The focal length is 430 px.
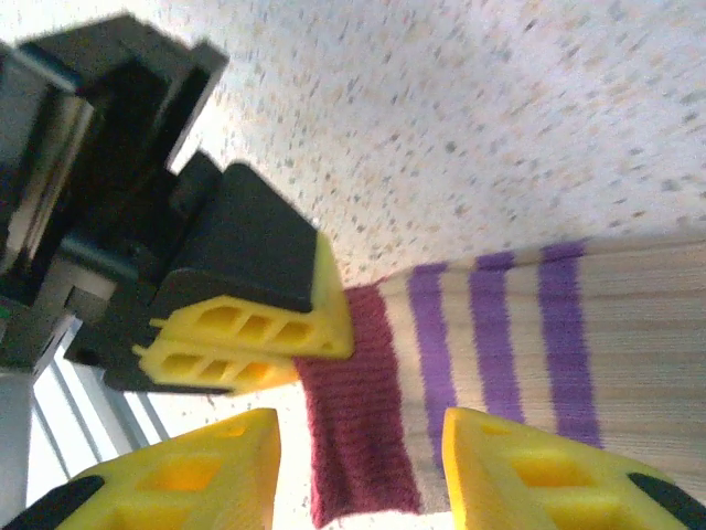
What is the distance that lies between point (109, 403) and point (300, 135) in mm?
179

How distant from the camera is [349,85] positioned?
0.18 metres

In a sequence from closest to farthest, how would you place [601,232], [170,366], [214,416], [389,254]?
1. [170,366]
2. [601,232]
3. [389,254]
4. [214,416]

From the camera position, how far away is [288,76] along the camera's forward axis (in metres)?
0.19

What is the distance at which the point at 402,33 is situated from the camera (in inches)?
6.67

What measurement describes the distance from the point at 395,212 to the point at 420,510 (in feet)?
0.35

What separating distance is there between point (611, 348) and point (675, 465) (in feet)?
0.13

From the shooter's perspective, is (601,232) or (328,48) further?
(328,48)

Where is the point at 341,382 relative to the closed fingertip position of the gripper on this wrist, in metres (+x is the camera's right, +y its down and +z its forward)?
(-0.006, 0.002, 0.048)

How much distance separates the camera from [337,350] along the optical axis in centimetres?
13.7

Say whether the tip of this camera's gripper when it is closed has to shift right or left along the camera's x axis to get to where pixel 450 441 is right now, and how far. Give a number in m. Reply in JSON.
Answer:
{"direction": "right", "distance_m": 0.018}

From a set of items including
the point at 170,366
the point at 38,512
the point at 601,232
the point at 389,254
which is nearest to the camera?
the point at 38,512

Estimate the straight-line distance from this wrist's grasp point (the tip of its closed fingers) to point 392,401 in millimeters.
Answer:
60

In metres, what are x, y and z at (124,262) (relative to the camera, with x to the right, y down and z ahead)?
(-0.048, -0.002, 0.089)

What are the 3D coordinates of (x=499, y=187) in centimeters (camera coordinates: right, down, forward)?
(5.2, -2.9, 15.4)

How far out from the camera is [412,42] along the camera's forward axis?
16.8 centimetres

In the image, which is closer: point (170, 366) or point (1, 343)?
point (1, 343)

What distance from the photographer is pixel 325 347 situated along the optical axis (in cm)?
13.6

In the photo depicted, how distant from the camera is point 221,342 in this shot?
0.12m

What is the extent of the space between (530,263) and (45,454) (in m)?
0.29

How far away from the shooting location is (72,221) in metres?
0.10

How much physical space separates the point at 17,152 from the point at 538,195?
0.14 meters

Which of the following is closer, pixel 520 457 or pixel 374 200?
pixel 520 457

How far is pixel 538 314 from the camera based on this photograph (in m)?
0.14

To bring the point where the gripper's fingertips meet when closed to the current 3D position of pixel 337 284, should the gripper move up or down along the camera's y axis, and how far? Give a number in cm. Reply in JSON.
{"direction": "up", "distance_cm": 3.0}

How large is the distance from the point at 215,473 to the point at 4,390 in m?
0.08

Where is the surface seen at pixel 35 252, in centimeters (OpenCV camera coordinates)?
(-6.8, -0.4, 9.2)
